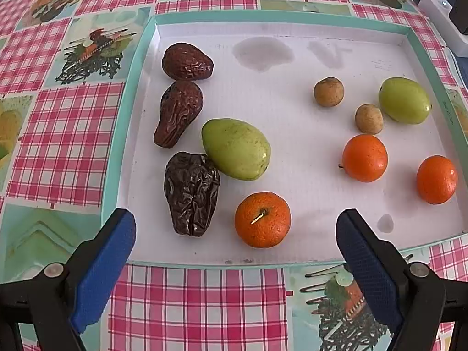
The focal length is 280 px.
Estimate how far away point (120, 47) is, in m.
0.28
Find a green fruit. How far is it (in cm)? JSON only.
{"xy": [236, 146], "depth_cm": 17.7}
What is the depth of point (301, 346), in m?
0.14
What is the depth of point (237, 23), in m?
0.27
